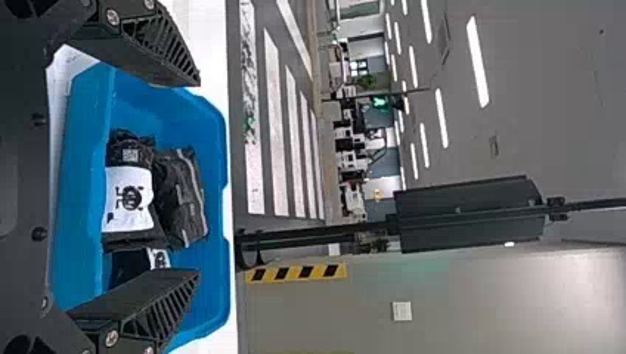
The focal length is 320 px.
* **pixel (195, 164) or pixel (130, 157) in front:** Pixel (130, 157).
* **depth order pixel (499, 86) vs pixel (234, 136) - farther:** Pixel (499, 86).
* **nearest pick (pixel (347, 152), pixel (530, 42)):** Pixel (530, 42).
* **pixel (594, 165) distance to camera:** 242 centimetres.
